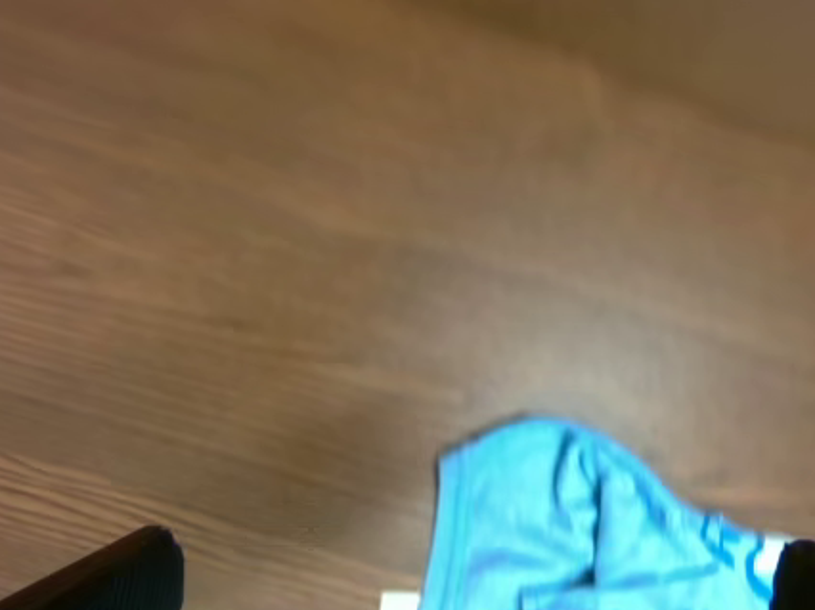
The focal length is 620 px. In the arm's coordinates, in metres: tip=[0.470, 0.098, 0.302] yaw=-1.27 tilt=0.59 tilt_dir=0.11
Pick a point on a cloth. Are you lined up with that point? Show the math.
Cloth: at (599, 586)
Spot straight below the gripper: (416, 451)
Gap right in the picture ≈ 0.119 m
Gap up in the picture ≈ -0.084 m
Picture right, in the arm's axes = (cos(yaw), sin(yaw)) = (cos(-1.27), sin(-1.27)) = (0.296, -0.955)
Picture up, in the arm's axes = (-sin(yaw), cos(yaw)) = (0.955, 0.296)
Move = gap right × picture right + gap up × picture up = 0.119 × (0.296, -0.955) + (-0.084) × (0.955, 0.296) = (-0.045, -0.139) m
Goal = tip + move = (0.470, 0.098) + (-0.045, -0.139) = (0.425, -0.041) m
Length of the move = √((-0.045)² + (-0.139)²) = 0.146 m
Lined up (within 0.02 m)? 0.146 ≥ 0.02, so no
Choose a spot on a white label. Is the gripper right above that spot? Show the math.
White label: at (398, 601)
Spot straight below the gripper: (416, 451)
Gap right in the picture ≈ -0.008 m
Gap up in the picture ≈ -0.094 m
Picture right, in the arm's axes = (cos(yaw), sin(yaw)) = (cos(-1.27), sin(-1.27)) = (0.296, -0.955)
Picture up, in the arm's axes = (-sin(yaw), cos(yaw)) = (0.955, 0.296)
Move = gap right × picture right + gap up × picture up = -0.008 × (0.296, -0.955) + (-0.094) × (0.955, 0.296) = (-0.092, -0.020) m
Goal = tip + move = (0.470, 0.098) + (-0.092, -0.020) = (0.378, 0.078) m
Length of the move = √((-0.092)² + (-0.020)²) = 0.094 m
Lined up (within 0.02 m)? 0.094 ≥ 0.02, so no
